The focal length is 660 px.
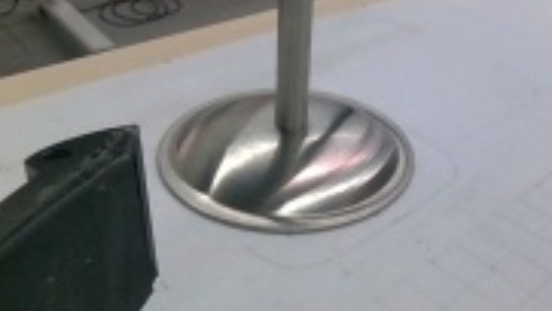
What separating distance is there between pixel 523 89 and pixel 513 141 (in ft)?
0.27

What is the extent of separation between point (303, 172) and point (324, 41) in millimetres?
200

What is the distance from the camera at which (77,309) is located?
7.7cm

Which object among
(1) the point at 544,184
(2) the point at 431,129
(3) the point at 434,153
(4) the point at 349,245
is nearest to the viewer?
(4) the point at 349,245

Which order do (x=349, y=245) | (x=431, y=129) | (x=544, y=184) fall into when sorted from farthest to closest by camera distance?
(x=431, y=129) > (x=544, y=184) > (x=349, y=245)

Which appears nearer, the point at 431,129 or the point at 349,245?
the point at 349,245

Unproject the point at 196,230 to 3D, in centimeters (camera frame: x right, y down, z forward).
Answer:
(-3.7, 3.7, 34.3)

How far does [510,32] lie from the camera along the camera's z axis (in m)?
0.58

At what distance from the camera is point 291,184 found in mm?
364

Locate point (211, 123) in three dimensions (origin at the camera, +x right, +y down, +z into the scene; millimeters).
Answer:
(-37, -20, 416)

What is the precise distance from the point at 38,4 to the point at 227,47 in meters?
1.72

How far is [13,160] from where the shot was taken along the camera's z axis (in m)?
0.39

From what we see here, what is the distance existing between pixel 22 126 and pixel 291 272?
20.0 cm

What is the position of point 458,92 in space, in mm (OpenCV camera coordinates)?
(136, -46, 475)

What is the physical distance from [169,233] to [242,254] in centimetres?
3.9

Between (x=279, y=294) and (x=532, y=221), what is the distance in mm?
148

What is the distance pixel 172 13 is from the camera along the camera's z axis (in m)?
2.16

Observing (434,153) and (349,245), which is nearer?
(349,245)

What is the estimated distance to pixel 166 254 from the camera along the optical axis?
1.074 feet

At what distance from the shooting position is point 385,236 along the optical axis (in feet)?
1.11

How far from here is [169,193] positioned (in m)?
0.37

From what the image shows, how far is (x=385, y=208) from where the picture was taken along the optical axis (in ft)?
1.17
